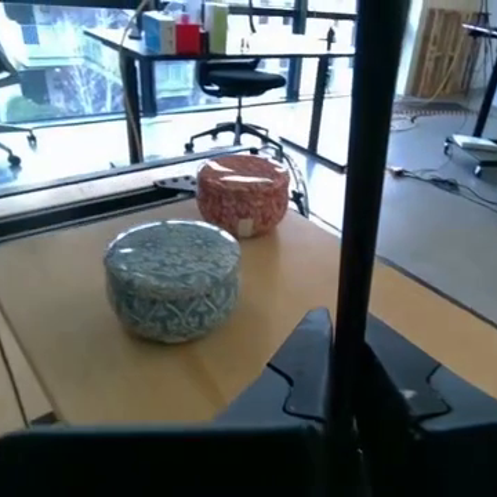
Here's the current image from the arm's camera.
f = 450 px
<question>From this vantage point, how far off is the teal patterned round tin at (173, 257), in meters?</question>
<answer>0.198m</answer>
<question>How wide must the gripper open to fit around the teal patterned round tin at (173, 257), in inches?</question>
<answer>2.3in</answer>
